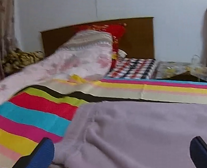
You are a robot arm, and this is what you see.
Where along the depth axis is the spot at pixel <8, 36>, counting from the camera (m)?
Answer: 1.988
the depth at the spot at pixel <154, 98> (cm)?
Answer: 48.1
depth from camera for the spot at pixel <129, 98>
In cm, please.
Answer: 49.9
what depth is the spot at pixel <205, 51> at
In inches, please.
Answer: 57.1
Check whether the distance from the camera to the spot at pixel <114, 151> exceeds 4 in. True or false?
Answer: true
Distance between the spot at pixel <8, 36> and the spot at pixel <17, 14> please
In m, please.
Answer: 0.392
